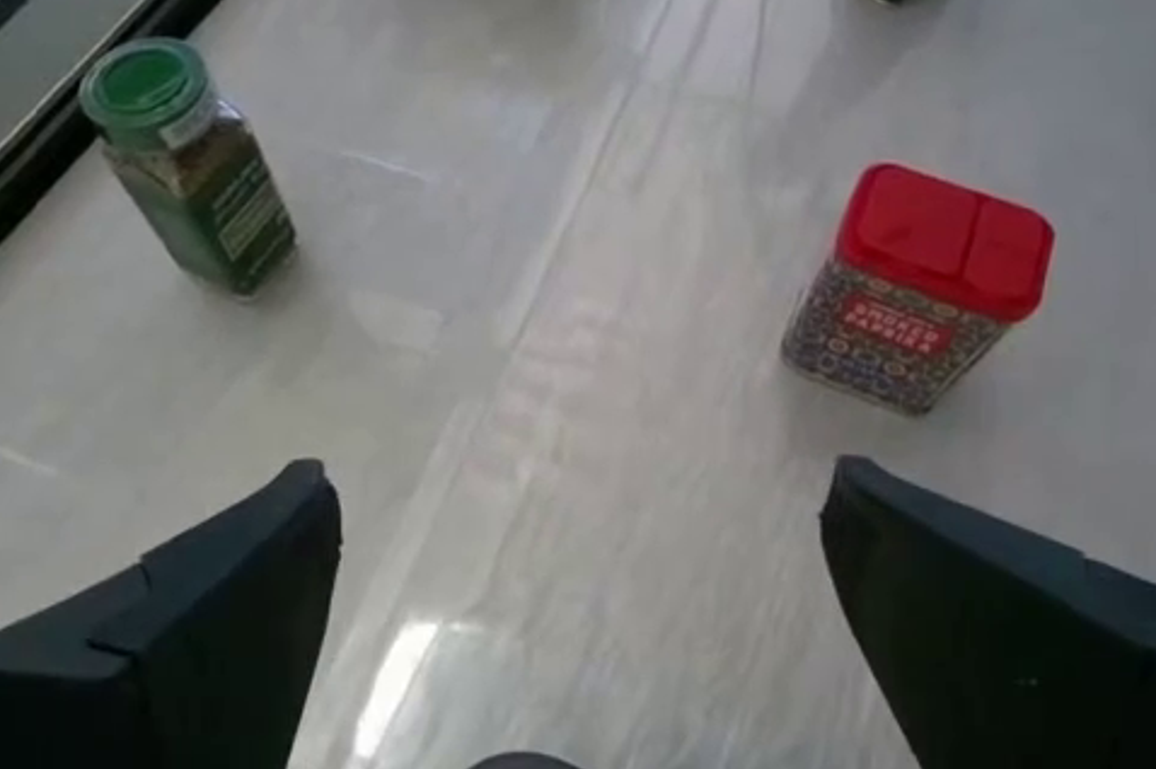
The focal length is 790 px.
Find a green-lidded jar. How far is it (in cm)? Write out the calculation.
Pixel: (180, 148)
Edge pixels: (114, 51), (269, 274)
Size in the image = √((269 - 114)² + (274 - 51)²) = 272 px
Real size ≈ 10.8 cm
Depth = focal length · real size / size in the image = 790 · 10.8 / 272 = 31.4 cm
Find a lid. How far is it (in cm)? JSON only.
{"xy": [954, 245], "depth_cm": 26.2}
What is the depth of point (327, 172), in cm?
39.3
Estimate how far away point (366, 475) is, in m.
0.315
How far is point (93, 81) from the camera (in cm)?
28.9
